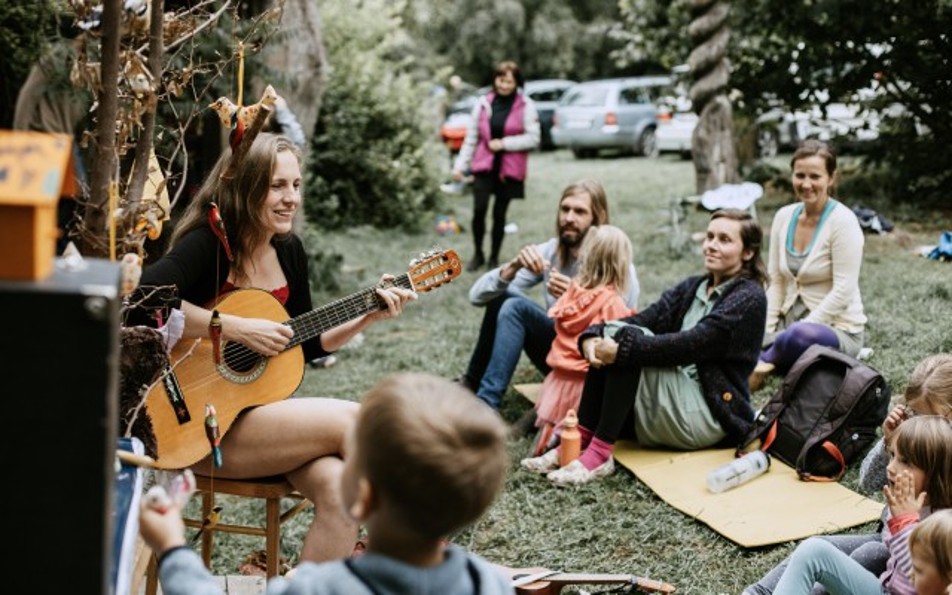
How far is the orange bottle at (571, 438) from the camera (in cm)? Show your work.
Opposite edges: (570, 409), (568, 464)
Physical size ≈ 23.3 cm
Apparent size = √((570 − 568)² + (464 − 409)²) = 55 px
Focal length ≈ 1120 px
Depth = focal length × physical size ÷ apparent size = 1120 × 23.3 ÷ 55 = 474.5 cm
